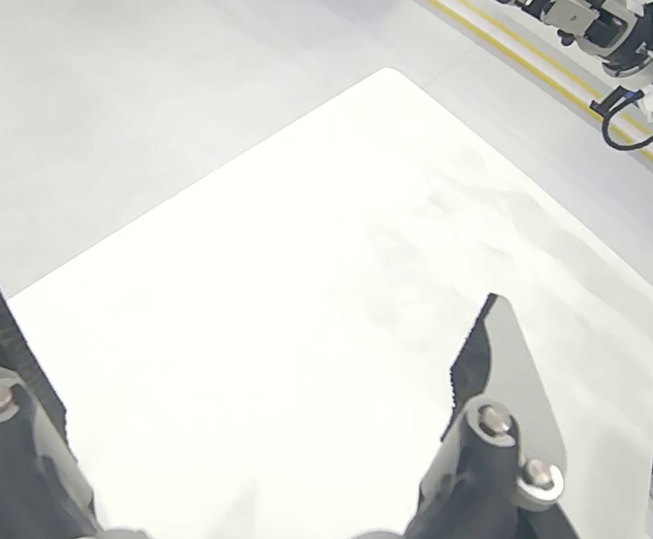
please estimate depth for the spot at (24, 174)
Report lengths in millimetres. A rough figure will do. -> 1048 millimetres.
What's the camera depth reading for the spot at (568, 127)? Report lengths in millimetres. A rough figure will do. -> 2630 millimetres.
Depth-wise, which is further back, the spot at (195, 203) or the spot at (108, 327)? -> The spot at (195, 203).
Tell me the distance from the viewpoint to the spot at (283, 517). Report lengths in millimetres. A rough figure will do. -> 325 millimetres.
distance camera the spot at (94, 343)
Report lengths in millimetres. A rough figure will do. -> 324 millimetres.
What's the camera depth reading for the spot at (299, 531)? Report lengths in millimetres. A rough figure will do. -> 325 millimetres.
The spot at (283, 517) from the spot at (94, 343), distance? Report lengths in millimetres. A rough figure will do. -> 195 millimetres.
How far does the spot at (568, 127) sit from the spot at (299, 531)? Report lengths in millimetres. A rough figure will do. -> 2832 millimetres.
